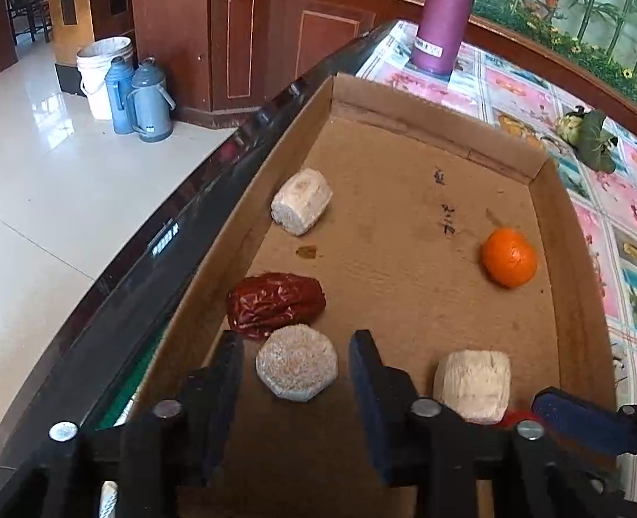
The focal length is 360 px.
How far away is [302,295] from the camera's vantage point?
154 millimetres

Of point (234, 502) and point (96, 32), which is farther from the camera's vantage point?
point (96, 32)

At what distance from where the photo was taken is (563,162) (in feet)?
1.105

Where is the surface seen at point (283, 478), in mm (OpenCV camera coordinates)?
(-13, 88, 123)

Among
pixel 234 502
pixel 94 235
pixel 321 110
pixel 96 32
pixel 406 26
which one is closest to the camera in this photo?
pixel 234 502

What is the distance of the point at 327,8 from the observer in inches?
42.89

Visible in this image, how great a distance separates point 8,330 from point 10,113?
164.3 cm

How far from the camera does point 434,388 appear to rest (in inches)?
5.65

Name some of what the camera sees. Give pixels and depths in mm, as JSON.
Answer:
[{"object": "pale round cake", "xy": [296, 362], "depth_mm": 132}, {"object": "red date", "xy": [276, 304], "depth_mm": 147}]

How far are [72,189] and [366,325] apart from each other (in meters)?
1.459

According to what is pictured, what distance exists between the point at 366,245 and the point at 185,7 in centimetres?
139.9

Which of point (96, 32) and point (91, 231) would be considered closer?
point (91, 231)

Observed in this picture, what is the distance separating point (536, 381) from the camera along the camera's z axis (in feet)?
0.538

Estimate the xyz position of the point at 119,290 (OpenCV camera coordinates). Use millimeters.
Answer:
(-108, 18, 172)

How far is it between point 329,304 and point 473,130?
0.199 meters

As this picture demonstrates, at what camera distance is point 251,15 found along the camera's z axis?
3.768 ft

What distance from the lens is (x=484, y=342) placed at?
17.4 cm

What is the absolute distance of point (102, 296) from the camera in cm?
16.9
